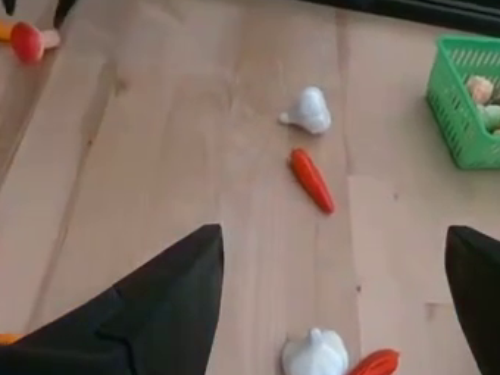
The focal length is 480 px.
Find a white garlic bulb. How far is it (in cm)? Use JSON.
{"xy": [309, 113], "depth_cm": 36.8}
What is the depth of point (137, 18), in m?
0.42
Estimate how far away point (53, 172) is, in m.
0.32
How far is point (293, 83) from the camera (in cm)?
41.5
